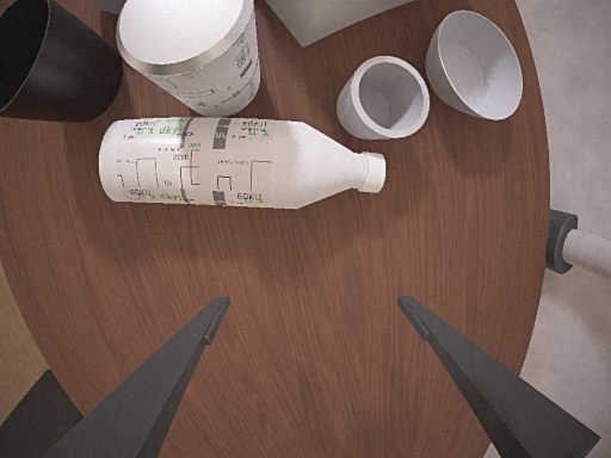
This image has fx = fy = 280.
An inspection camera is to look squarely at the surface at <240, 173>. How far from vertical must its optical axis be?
~14°.
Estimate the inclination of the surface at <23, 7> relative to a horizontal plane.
~90°.
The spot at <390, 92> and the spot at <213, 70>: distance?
~16cm.
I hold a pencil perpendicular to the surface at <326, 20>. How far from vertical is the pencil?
~90°.
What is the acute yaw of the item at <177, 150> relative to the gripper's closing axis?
~4°.
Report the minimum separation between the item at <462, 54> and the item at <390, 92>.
~3cm.
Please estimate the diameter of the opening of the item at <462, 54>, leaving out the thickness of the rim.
~10cm.
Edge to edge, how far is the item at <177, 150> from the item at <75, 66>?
~4cm.
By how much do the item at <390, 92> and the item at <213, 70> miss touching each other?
~6cm.
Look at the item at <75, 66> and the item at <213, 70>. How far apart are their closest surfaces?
~6cm.
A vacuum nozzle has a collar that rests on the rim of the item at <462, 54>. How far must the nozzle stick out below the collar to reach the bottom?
~4cm.
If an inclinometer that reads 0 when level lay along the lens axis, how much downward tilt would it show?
~75°.
